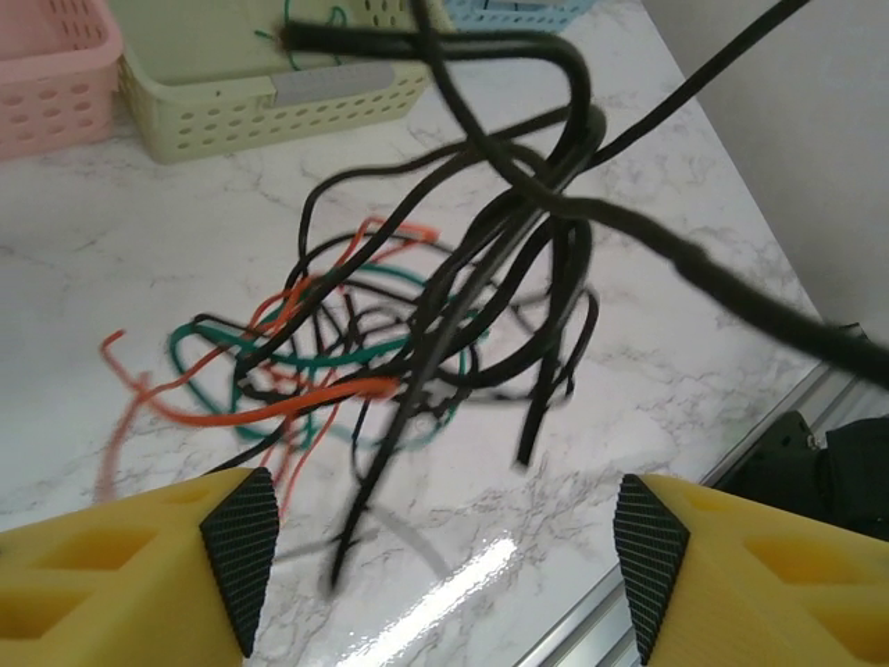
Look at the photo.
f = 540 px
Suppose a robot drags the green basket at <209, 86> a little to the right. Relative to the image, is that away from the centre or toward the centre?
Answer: toward the centre
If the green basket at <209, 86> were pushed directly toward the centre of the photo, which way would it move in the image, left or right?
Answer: right
